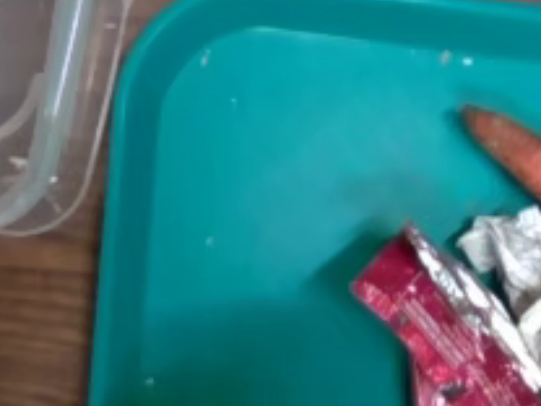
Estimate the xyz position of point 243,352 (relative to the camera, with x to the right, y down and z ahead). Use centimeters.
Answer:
(-0.9, 5.1, 28.3)

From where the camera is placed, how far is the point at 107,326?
10.50 inches

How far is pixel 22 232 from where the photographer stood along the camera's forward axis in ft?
0.91

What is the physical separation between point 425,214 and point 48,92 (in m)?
0.14

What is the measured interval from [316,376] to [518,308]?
0.07 meters

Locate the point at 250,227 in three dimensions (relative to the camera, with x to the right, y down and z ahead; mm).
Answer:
(-6, 9, 283)

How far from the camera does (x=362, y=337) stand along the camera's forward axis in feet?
0.94

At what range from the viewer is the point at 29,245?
280 mm

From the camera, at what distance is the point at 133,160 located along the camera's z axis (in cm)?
27.2

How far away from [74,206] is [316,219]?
0.260 ft

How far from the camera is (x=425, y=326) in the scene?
0.25m

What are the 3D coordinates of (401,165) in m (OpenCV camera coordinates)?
(0.045, -0.012, 0.288)

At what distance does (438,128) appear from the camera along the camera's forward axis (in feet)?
0.95

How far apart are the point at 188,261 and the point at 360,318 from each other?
6.1 centimetres

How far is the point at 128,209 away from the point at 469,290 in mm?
109

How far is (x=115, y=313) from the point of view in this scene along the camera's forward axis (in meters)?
0.27

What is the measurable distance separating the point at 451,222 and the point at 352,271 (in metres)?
0.04

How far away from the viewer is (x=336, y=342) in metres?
0.29
